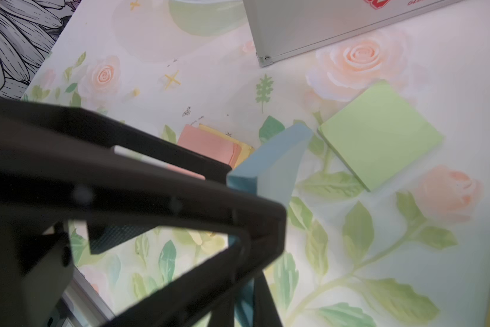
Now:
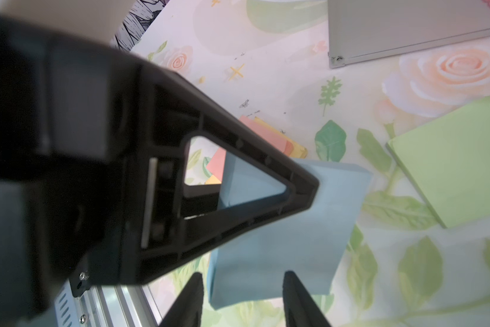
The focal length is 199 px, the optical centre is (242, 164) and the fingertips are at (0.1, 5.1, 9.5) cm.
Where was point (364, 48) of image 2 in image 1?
[286, 46]
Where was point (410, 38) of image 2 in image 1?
[321, 34]
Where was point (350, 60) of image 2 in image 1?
[276, 58]
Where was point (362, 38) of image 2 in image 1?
[282, 37]
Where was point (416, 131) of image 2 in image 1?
[338, 115]
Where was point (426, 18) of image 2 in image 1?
[329, 17]
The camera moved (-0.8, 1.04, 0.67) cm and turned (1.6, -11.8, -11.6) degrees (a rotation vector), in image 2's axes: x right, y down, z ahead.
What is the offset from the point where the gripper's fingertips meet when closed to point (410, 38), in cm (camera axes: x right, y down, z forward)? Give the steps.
Match in image 1: (321, 34)
Lens distortion: small, but non-square pixels can throw off triangulation
Depth ≈ 19.5 cm
Right of the camera ≈ 16.5 cm
Down from the camera ≈ -11.7 cm
From the fingertips = (right, down, depth) − fingertips = (16.5, -11.7, 19.5) − (0.1, 5.1, 9.5) = (16.4, -16.8, 10.0) cm
Between the fingers? no
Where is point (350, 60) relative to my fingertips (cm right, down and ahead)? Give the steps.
Match in image 1: (276, 58)
Lens distortion: small
Corrected for the turn = (276, 58) rotated by (-1.6, 11.8, 11.6) degrees = (341, 72)
Parallax in y = 72 − 60 = 12 px
Pixels from centre = 72 − 164 = -92 px
Depth = (focal length × move down − pixels from centre × move ahead) / parallax = (199 × 1.04 − (-92) × 0.67) / 12 = (206.96 − (-61.64)) / 12 = 268.6 / 12 = 22.4 cm
Right of the camera ≈ 12.2 cm
Down from the camera ≈ -11.0 cm
From the fingertips = (right, down, depth) − fingertips = (12.2, -11.0, 22.4) − (0.1, 5.1, 9.5) = (12.1, -16.1, 12.9) cm
Between the fingers? no
